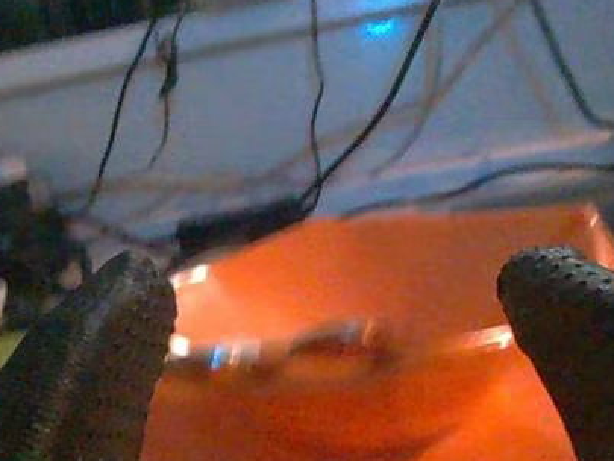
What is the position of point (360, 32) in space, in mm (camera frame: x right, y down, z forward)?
(50, -189, 591)

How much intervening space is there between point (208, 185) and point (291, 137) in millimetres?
101

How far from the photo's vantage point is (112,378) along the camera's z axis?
7.7 cm

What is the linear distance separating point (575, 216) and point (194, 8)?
0.45 meters

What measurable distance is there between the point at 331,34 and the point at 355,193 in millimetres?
158

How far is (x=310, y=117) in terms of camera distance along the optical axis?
61.3cm

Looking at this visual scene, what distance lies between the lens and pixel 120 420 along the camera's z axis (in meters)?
0.08

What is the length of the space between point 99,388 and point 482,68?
596 millimetres

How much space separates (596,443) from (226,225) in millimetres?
525

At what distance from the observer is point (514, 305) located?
103mm

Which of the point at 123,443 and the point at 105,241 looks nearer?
the point at 123,443

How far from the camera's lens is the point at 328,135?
61.7 cm

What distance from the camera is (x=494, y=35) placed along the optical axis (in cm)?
59.7

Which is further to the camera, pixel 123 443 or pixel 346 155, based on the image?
pixel 346 155

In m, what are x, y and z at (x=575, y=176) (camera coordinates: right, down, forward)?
(0.260, -0.052, 0.599)

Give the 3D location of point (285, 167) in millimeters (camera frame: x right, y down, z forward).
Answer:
(-22, -63, 628)

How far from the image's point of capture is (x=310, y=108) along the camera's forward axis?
0.61 metres

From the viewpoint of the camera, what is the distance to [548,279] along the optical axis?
0.298ft

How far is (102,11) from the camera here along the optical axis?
0.66 m

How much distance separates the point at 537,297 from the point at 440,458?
12.0 centimetres

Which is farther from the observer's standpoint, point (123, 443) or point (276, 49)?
point (276, 49)
